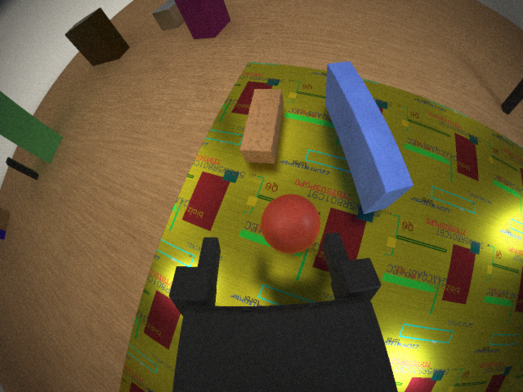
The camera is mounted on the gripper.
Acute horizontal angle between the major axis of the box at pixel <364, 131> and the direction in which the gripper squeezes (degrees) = 83
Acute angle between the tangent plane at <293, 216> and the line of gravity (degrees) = 82
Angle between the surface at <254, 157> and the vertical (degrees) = 0
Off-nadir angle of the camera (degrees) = 21
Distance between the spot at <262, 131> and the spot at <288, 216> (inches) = 4
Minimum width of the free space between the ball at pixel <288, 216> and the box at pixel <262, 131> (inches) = 2
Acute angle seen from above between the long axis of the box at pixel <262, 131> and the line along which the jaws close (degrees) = 79
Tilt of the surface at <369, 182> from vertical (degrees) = 0
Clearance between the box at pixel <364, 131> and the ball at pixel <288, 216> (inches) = 2
